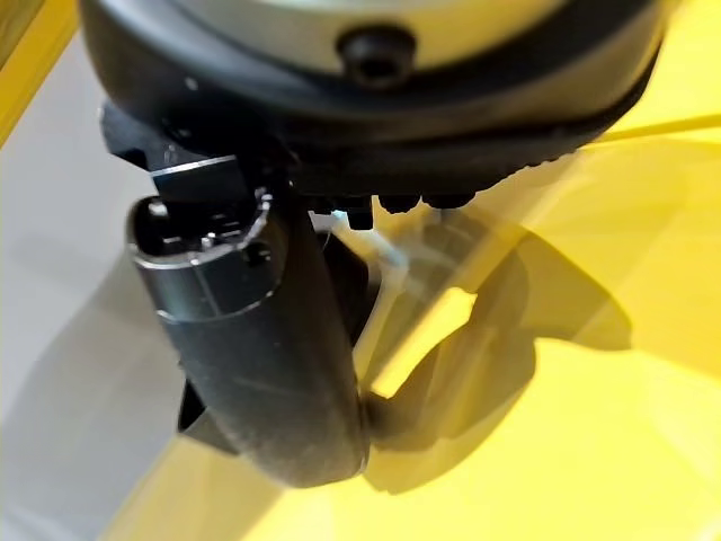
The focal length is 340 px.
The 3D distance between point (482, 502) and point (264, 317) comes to 64mm.
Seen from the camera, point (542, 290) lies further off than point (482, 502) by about 20mm.
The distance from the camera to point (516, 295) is 102mm.
